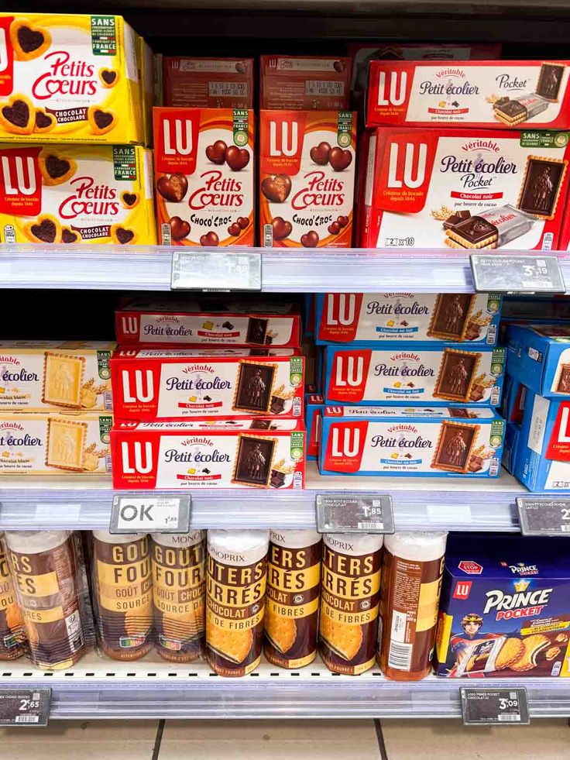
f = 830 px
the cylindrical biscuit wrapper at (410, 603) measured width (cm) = 6.4
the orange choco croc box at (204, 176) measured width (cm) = 10.3
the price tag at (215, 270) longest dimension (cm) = 8.4
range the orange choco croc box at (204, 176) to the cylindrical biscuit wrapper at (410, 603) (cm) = 51.2
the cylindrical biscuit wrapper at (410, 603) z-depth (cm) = 90.7
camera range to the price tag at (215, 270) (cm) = 78.2
